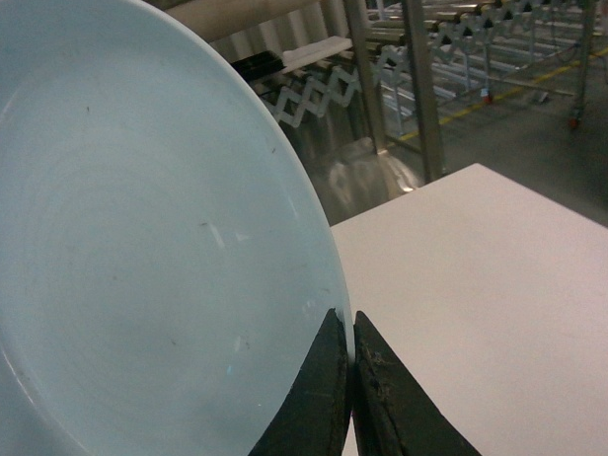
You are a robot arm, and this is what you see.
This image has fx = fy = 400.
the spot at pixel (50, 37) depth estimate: 0.114 meters
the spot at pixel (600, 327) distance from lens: 0.418 meters
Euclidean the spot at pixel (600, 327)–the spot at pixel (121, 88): 0.501 meters
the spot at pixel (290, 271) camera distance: 0.103 meters
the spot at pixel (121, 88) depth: 0.116 meters
